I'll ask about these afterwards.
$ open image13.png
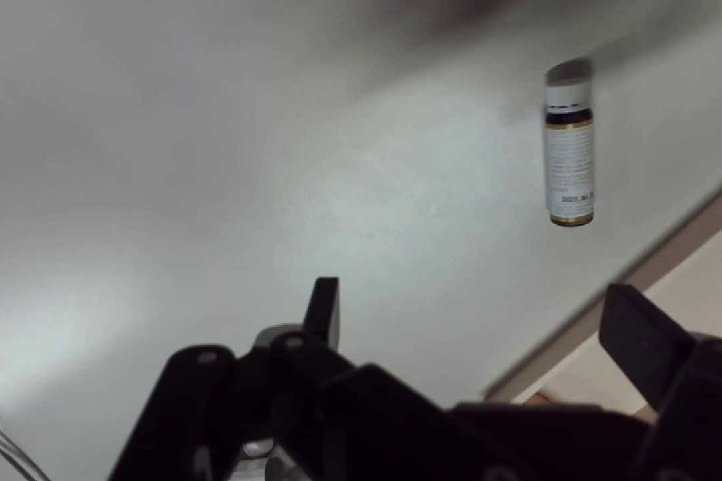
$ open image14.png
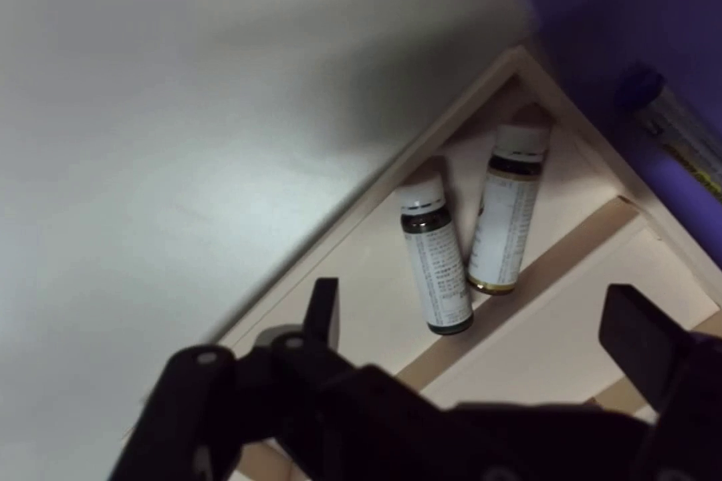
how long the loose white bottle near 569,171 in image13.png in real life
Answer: roughly 9.0 cm
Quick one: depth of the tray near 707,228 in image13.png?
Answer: roughly 27.8 cm
